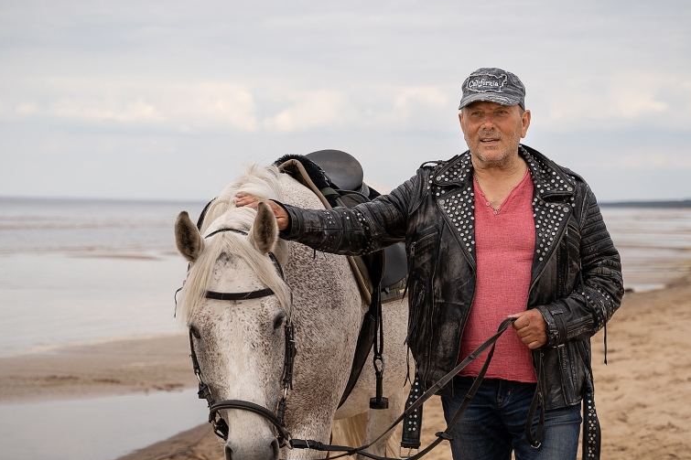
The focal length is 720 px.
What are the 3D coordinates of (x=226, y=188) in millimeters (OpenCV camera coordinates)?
(-448, -154, 2713)

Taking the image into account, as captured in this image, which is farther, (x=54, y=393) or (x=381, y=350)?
(x=54, y=393)

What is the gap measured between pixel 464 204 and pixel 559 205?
32cm

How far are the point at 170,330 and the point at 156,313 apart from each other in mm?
1440

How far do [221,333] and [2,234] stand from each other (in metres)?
33.3

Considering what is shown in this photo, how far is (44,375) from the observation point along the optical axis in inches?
313

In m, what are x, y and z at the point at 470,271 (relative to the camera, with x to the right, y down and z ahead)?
(0.43, 0.14, 2.43)

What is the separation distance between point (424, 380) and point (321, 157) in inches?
64.1

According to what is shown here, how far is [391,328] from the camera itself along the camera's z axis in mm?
3544

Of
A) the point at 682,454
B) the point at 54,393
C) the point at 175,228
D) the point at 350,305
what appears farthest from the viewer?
the point at 54,393

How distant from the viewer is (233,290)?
2232mm

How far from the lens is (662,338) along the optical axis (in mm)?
8967

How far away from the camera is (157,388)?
25.3ft

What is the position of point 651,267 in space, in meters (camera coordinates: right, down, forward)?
(8.64, 1.06, 20.26)

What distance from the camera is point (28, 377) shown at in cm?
784

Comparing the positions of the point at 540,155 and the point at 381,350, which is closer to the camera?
the point at 540,155

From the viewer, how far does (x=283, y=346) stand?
2.33 m

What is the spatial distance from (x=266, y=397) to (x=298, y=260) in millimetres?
601

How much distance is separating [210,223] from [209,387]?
1.93 feet

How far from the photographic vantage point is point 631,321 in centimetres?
1075

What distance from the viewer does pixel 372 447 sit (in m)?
3.91

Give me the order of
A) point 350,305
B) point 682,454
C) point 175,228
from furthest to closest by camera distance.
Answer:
point 682,454 → point 350,305 → point 175,228

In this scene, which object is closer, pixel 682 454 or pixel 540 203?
pixel 540 203
